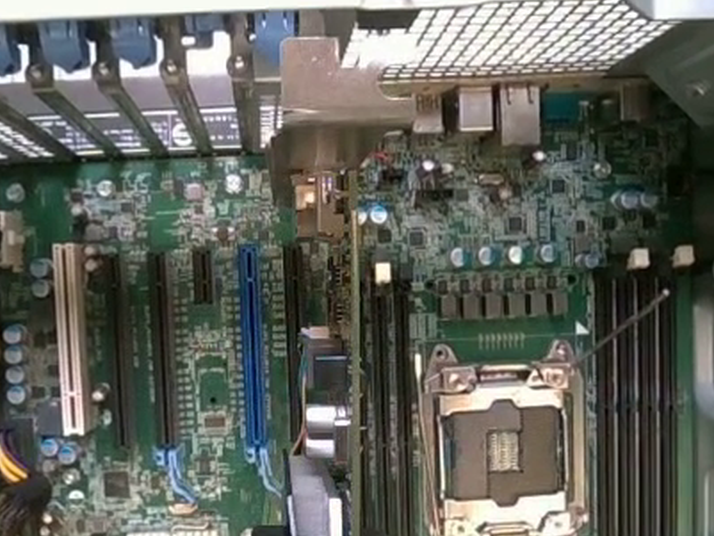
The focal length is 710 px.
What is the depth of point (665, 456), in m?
0.327
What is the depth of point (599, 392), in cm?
32.6
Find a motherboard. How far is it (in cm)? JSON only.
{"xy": [175, 298], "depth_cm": 32.2}
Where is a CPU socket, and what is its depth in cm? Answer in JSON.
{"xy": [504, 424], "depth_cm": 32.6}
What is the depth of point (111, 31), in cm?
19.8
